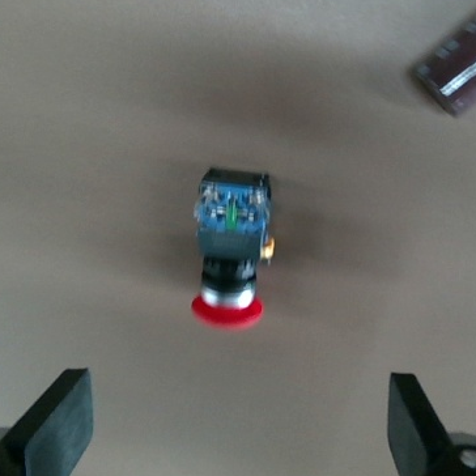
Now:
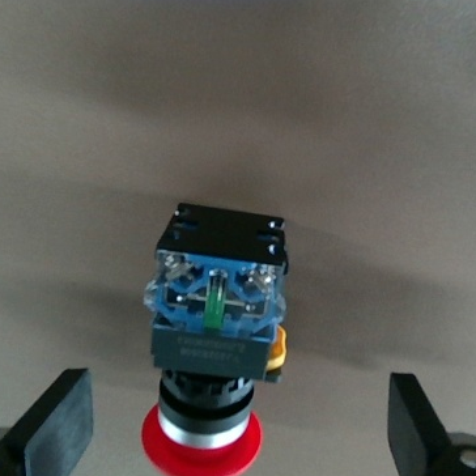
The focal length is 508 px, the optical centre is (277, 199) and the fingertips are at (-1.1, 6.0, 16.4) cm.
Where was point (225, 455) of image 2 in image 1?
[242, 313]
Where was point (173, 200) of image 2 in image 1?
[206, 164]
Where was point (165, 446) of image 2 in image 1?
[206, 309]
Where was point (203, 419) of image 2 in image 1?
[227, 287]
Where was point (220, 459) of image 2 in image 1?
[239, 315]
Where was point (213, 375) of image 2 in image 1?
[232, 259]
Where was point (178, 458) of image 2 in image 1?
[214, 315]
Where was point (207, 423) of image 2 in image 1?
[230, 291]
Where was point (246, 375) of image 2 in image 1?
[250, 258]
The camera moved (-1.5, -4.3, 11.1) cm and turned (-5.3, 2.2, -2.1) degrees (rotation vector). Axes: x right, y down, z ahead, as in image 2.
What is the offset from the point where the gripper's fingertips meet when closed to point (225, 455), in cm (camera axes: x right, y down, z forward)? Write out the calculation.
In image 1: (242, 313)
Lens distortion: small
Corrected for the turn = (242, 313) rotated by (5.3, -2.2, 2.1) degrees = (220, 263)
Disparity in y = 263 - 455 = -192 px
Pixels from centre = 263 - 199 = 64 px
Depth = (focal length × move down - pixels from centre × move ahead) / disparity = (508 × (-4.3) - 64 × 11.1) / (-192) = (-2184.4 - 710.4) / (-192) = -2894.8 / (-192) = 15.1 cm
Right of the camera = (x - centre x) × depth / focal length = (225 - 277) × 15.1 / 508 = -1.5 cm
Down from the camera = (y - centre y) × depth / focal length = (455 - 199) × 15.1 / 508 = 7.6 cm
Offset = (right, down, depth) - fingertips = (-1.5, 7.6, 15.1) - (-1.1, 6.0, 16.4) = (-0.4, 1.6, -1.3) cm
If I closed now, would that point be between the fingertips? maybe
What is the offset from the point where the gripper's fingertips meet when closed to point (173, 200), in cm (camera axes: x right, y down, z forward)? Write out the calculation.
In image 1: (206, 164)
Lens distortion: small
Corrected for the turn = (206, 164) rotated by (5.3, -2.2, 2.1) degrees = (187, 113)
Disparity in y = 113 - 200 = -87 px
Pixels from centre = 113 - 199 = -86 px
Depth = (focal length × move down - pixels from centre × move ahead) / disparity = (508 × (-4.3) - (-86) × 11.1) / (-87) = (-2184.4 - (-954.6)) / (-87) = -1229.8 / (-87) = 14.1 cm
Right of the camera = (x - centre x) × depth / focal length = (173 - 277) × 14.1 / 508 = -2.9 cm
Down from the camera = (y - centre y) × depth / focal length = (200 - 199) × 14.1 / 508 = 0.0 cm
Offset = (right, down, depth) - fingertips = (-2.9, 0.0, 14.1) - (-1.1, 6.0, 16.4) = (-1.8, -6.0, -2.3) cm
If I closed now, would that point be between the fingertips? no
